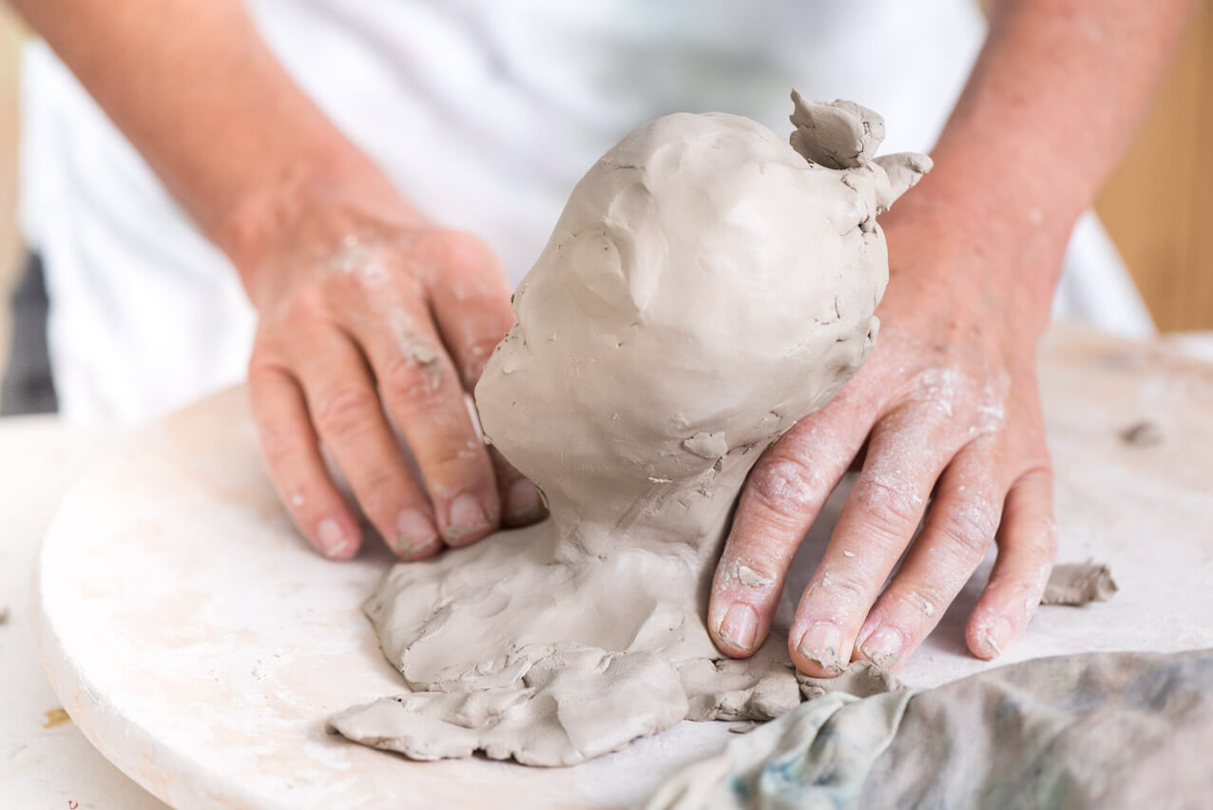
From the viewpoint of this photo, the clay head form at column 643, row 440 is 53.7 cm away.
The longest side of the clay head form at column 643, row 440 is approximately 24.0 cm.
